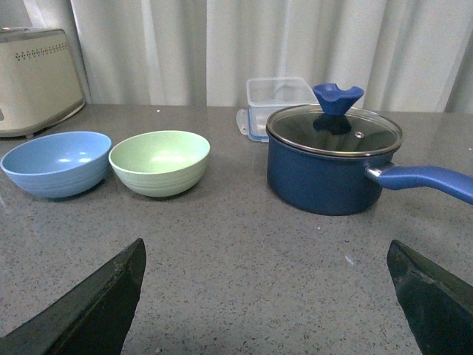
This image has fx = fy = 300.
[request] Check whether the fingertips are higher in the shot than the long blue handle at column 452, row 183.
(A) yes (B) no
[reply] B
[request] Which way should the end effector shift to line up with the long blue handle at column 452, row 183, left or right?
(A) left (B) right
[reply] B
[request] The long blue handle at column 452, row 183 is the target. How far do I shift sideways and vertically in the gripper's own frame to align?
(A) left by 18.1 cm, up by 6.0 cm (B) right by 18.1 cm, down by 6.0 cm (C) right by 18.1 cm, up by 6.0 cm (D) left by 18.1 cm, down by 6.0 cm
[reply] B
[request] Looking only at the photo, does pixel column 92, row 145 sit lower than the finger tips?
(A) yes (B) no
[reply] B
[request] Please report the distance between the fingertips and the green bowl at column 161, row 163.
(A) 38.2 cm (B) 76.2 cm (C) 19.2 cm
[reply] A
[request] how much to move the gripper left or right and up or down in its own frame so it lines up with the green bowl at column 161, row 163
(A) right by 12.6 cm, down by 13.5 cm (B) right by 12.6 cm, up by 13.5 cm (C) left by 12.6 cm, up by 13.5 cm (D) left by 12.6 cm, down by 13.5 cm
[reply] D
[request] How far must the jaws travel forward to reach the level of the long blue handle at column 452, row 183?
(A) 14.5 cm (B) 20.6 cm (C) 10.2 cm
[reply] A
